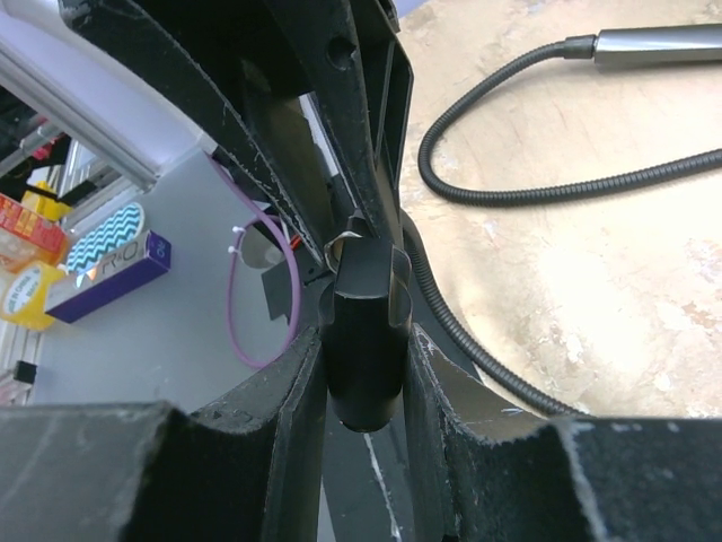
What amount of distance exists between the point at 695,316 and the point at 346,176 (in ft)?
0.922

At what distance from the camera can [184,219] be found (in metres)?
0.623

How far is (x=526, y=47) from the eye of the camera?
49.5 centimetres

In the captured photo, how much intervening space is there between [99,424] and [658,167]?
0.415m

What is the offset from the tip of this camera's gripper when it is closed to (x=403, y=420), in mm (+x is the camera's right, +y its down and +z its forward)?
(28, 96, 205)

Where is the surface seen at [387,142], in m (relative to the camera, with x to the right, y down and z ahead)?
(0.007, -0.055, 0.182)

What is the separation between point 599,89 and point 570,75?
3.9 cm

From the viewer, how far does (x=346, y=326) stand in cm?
11.0

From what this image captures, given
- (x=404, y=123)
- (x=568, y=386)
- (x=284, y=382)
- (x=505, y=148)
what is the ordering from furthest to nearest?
(x=505, y=148) → (x=568, y=386) → (x=404, y=123) → (x=284, y=382)

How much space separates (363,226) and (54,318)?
2.202 ft

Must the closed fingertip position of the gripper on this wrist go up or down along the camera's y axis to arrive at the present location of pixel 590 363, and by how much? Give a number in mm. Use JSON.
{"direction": "down", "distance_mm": 43}

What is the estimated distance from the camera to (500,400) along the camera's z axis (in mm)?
82

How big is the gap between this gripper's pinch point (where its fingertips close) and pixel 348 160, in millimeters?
58

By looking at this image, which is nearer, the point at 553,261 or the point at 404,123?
the point at 404,123

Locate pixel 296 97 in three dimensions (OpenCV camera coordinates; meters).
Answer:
(-0.031, -0.075, 0.185)

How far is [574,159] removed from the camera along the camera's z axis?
400mm

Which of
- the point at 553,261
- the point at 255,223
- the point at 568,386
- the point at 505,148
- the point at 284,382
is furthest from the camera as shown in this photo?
the point at 255,223

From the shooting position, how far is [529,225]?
391 millimetres

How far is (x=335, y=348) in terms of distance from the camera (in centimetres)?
11.7

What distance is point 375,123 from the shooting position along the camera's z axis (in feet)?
0.529

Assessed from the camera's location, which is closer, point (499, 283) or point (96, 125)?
point (499, 283)

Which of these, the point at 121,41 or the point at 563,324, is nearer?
the point at 121,41

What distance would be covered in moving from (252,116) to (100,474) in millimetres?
138

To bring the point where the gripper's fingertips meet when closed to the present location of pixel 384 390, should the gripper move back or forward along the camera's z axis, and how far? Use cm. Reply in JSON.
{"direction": "back", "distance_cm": 2.2}

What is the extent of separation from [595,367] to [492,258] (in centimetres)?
12.4

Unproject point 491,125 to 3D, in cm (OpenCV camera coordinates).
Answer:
(12.7, -15.9, 46.4)

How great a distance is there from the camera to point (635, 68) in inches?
16.43
